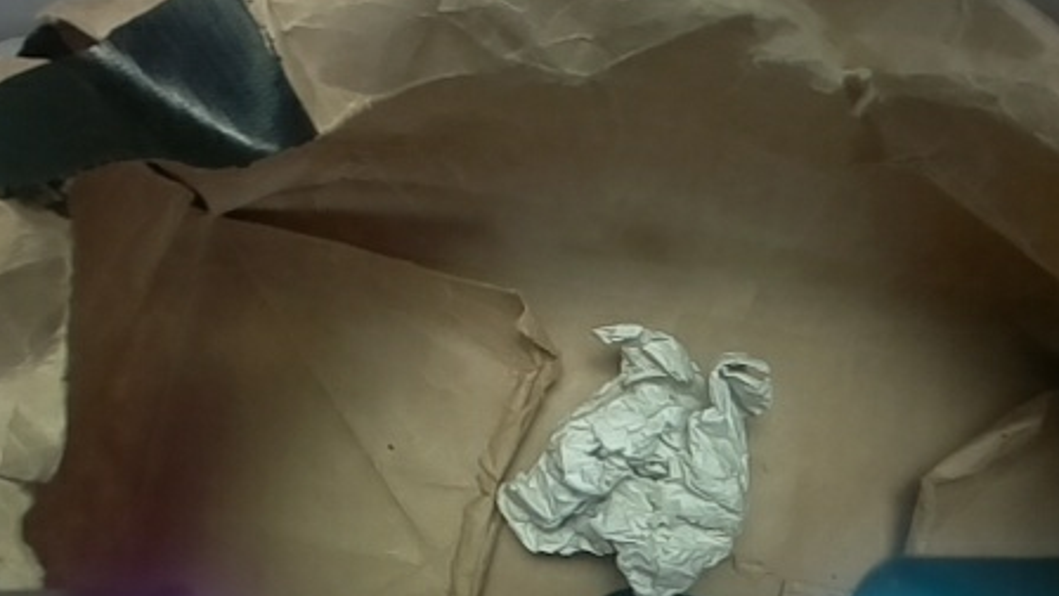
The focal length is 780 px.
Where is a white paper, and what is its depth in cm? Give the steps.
Position in the image: (641, 476)
Edge pixels: (568, 420), (746, 501)
Size in pixels = sqrt((746 - 568)**2 + (501 - 420)**2) = 196 px
Physical size ~ 4.1 cm
Depth = focal length * physical size / size in pixels = 780 * 4.1 / 196 = 16.3 cm
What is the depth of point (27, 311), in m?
0.09
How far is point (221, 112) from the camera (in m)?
0.09
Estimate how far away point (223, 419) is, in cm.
19.2
